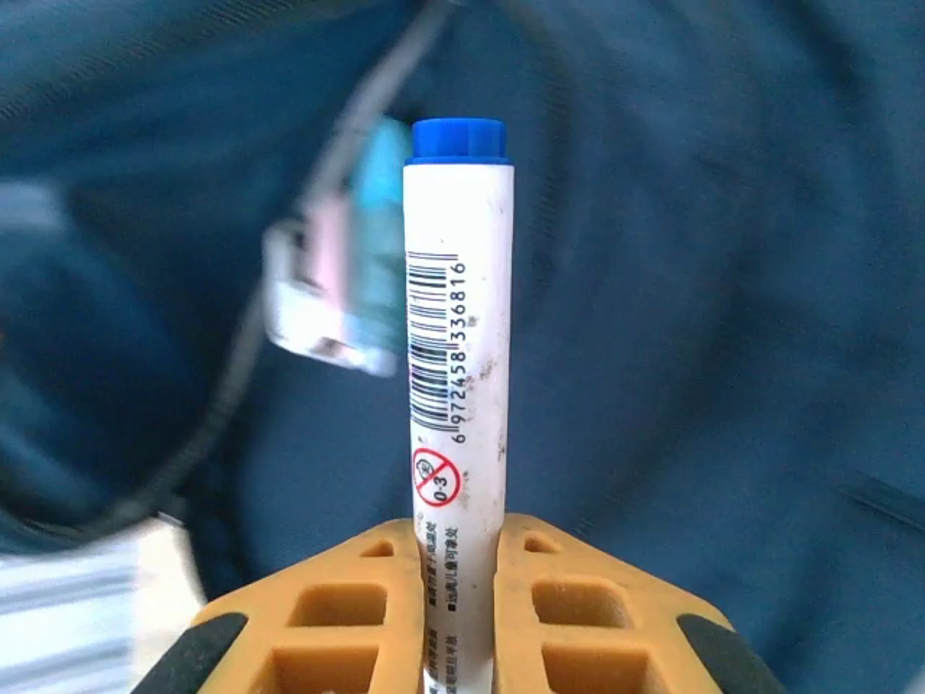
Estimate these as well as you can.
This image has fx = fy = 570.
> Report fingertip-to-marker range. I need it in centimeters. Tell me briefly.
Straight-line range from the fingertips to the marker: 3.8cm.
